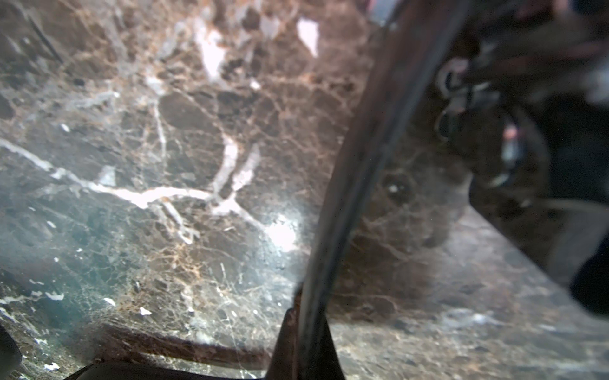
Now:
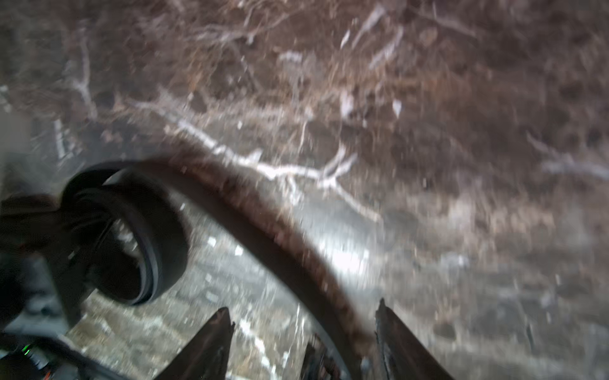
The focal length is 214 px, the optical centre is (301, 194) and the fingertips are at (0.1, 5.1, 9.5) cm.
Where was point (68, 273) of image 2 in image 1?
out of view
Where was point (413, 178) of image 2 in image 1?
[370, 181]
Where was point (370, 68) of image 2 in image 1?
out of view
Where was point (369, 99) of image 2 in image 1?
[250, 29]
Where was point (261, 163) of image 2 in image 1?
[121, 187]
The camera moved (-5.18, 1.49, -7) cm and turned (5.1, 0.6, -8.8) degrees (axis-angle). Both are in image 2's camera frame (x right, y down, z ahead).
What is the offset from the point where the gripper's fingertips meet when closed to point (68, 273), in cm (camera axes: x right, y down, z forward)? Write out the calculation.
In image 1: out of view, so can't triangulate
Depth by eye ≈ 15.2 cm
Right of the camera ≈ -16.7 cm
Down from the camera ≈ 5.3 cm
Offset = (right, down, depth) − fingertips = (-16.7, 5.3, 15.2) − (0.1, 5.1, 9.5) = (-16.8, 0.2, 5.7) cm
Would closing now pinch that exact spot? no
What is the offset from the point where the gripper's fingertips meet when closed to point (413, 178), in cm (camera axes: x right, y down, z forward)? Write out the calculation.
In image 1: (370, 181)
Lens distortion: small
Corrected for the turn = (370, 181) rotated by (-5.1, -0.6, 8.8) degrees = (367, 211)
Disparity in x = 367 − 413 = -46 px
Pixels from centre = 367 − 301 = 66 px
Depth = (focal length × move right − pixels from centre × move ahead) / disparity = (214 × (-5.18) − 66 × (-7)) / (-46) = (-1108.52 − (-462)) / (-46) = -646.52 / (-46) = 14.1 cm
Right of the camera = (x − centre x) × depth / focal length = (413 − 301) × 14.1 / 214 = 7.4 cm
Down from the camera = (y − centre y) × depth / focal length = (178 − 194) × 14.1 / 214 = -1.1 cm
Offset = (right, down, depth) − fingertips = (7.4, -1.1, 14.1) − (0.1, 5.1, 9.5) = (7.3, -6.2, 4.6) cm
Would closing now pinch that exact spot? no
